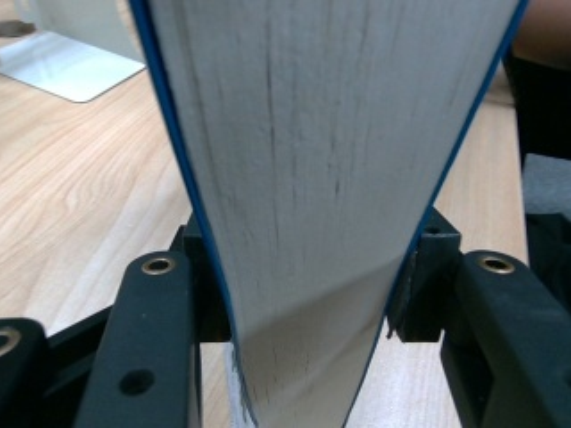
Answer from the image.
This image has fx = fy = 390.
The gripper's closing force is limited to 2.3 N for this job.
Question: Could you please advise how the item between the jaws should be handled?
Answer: Grip both covers firmly, keeping it closed.

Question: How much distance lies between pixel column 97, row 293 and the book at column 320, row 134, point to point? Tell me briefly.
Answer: Approximately 18.7 cm.

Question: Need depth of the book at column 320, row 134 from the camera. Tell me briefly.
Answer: Roughly 5.2 cm.

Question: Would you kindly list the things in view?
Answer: Book, black gripper jaws, wood-grain surface, white panel

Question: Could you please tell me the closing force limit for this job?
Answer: The closing force limit is 2.3 N.

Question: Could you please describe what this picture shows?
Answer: A black gripper is holding a thick book with blue covers, its page edges facing the camera, above a light wood-grain surface.

